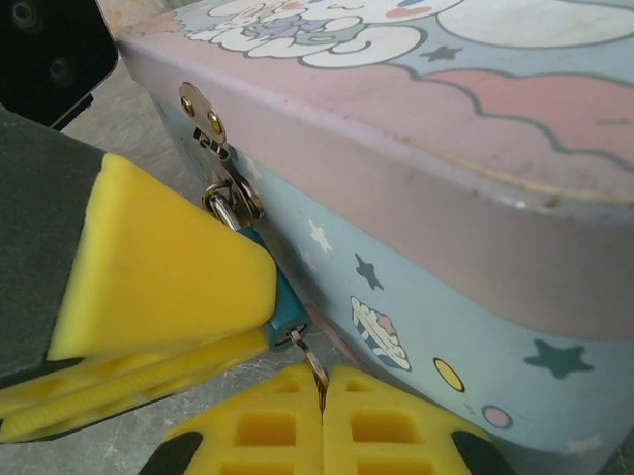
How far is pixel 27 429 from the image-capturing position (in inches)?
3.36

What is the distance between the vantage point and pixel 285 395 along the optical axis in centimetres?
7.7

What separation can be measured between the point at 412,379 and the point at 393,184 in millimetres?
47

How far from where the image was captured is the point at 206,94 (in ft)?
0.27

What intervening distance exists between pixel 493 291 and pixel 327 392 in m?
0.04

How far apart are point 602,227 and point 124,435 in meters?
0.23

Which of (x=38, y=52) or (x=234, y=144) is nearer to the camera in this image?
(x=234, y=144)

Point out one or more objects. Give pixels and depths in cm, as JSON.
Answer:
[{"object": "tin", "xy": [486, 299], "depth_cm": 4.5}, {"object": "key", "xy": [318, 367], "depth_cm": 8.8}]

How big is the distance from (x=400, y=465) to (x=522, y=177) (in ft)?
0.15

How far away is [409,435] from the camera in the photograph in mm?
69

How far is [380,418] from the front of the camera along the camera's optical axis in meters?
0.07

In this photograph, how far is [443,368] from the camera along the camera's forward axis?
0.214ft

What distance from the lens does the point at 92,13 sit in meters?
0.12

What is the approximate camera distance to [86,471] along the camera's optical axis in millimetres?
204

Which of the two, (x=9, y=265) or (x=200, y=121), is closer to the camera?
(x=9, y=265)

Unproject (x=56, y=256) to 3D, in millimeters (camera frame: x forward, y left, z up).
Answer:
(62, 40, -3)

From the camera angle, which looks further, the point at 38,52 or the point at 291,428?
the point at 38,52

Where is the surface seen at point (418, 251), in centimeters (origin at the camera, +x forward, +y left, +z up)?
(5.1, -1.3, -0.2)
